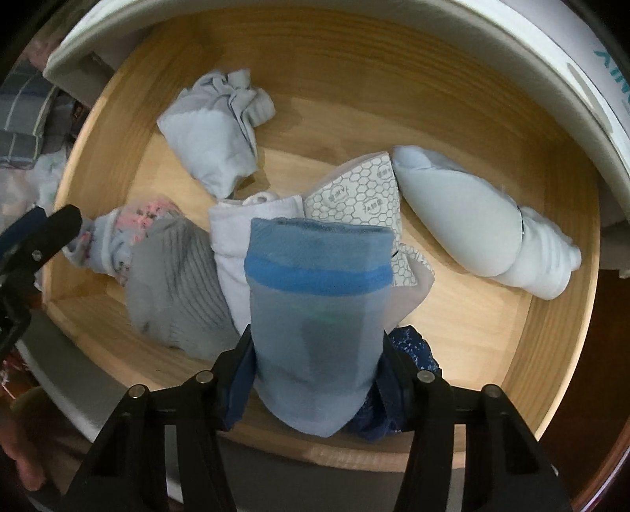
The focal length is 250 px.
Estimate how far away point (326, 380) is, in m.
0.09
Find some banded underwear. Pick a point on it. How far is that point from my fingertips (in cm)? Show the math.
Where the fingertips would meet: at (315, 332), depth ≈ 12.9 cm
Banded underwear: at (319, 307), depth ≈ 7.9 cm
Ahead = object depth - fingertip depth = 7.9 - 12.9 = -5.0 cm
Right of the fingertips ≈ 0.1 cm
Down from the fingertips ≈ -2.2 cm
Distance = √(ahead² + right² + down²) = √((-5.0)² + 0.1² + (-2.2)²) = 5.5 cm
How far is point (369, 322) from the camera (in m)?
0.08
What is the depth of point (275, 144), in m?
0.20
